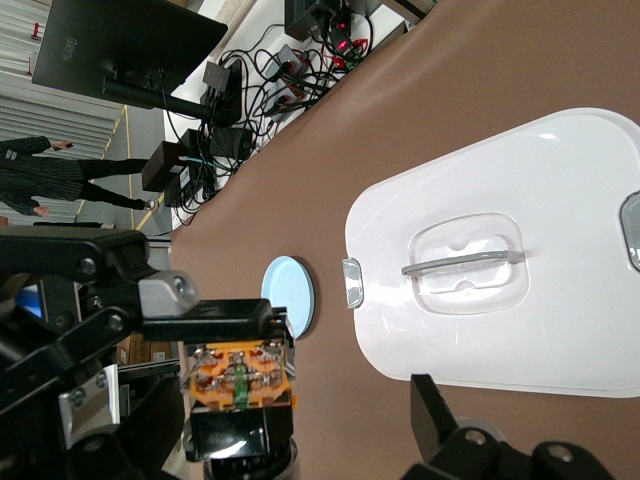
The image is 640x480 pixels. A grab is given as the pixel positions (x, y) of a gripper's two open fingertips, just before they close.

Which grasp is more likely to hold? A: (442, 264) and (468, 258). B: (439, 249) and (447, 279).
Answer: B

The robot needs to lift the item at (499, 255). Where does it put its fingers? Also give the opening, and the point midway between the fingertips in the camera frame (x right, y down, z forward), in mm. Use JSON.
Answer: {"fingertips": [[452, 247], [457, 276]], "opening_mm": 30, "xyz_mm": [133, 20, 388]}

